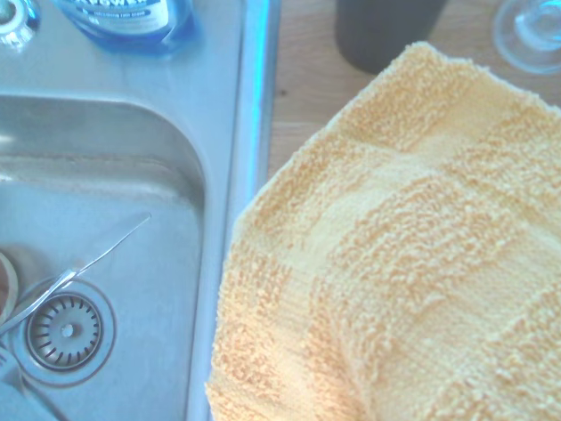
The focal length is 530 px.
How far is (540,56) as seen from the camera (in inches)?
16.19

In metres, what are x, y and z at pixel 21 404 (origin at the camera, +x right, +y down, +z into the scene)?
(-0.275, 0.206, 0.575)

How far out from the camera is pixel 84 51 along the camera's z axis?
1.411ft

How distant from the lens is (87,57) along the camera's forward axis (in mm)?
429

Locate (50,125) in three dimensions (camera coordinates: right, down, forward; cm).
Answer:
(-20.5, -7.6, 48.5)

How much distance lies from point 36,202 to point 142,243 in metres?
0.125

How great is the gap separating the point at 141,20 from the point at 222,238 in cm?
16.9

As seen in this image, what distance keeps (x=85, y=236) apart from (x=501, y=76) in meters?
0.448

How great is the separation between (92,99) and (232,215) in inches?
5.76

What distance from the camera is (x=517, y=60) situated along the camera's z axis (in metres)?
0.412

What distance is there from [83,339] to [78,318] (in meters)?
0.024

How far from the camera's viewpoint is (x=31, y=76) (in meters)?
0.429

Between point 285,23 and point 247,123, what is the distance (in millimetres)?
88

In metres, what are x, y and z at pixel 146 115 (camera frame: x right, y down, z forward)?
(-0.108, -0.077, 0.433)

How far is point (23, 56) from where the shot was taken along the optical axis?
1.417ft

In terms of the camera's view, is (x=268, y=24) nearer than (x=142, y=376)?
Yes

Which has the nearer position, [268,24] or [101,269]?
[268,24]

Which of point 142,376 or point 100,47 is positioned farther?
point 142,376

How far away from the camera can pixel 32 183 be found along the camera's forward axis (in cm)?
60.0

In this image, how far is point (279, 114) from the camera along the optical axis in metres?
0.418

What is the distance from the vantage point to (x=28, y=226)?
599 millimetres
